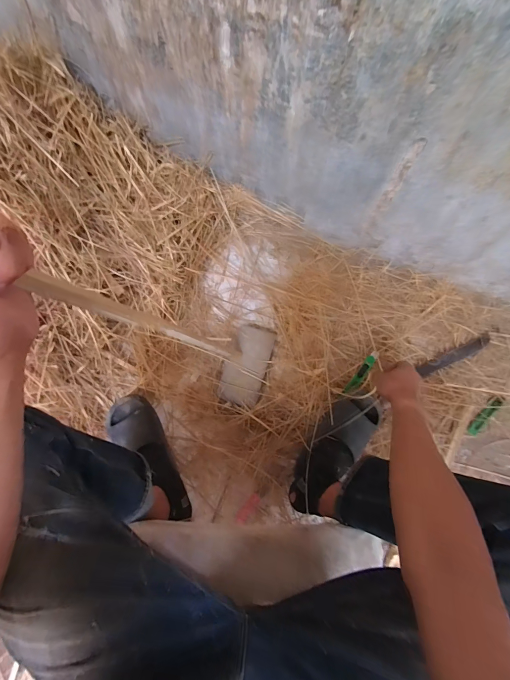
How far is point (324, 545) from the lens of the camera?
0.554 meters

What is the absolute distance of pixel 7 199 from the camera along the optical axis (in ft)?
1.997

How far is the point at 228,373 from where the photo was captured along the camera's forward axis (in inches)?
31.72

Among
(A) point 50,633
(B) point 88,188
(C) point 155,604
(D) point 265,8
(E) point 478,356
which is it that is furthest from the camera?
(E) point 478,356

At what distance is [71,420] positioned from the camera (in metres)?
0.757

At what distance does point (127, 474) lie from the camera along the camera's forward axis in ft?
1.870

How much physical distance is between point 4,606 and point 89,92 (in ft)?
3.209

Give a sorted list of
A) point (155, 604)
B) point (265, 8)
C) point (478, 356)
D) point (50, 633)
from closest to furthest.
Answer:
1. point (50, 633)
2. point (155, 604)
3. point (265, 8)
4. point (478, 356)

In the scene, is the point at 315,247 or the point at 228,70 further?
the point at 315,247

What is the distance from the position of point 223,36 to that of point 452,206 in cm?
59.6

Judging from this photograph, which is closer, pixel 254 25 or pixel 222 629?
pixel 222 629

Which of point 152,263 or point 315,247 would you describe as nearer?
point 152,263

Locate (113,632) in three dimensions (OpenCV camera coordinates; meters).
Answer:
(-0.165, 0.341, 0.365)

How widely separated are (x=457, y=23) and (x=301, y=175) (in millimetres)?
386

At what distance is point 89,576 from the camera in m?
0.364

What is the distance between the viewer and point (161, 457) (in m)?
0.745

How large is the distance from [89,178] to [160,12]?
0.361 m

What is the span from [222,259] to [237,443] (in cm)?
56.0

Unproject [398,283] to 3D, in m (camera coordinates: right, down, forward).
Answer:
(0.415, -0.163, 0.906)

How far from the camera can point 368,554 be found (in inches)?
22.75

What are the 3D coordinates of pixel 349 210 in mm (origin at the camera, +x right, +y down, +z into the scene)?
(256, -349, 845)

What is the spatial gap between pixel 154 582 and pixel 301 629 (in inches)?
8.20

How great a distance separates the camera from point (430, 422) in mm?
799
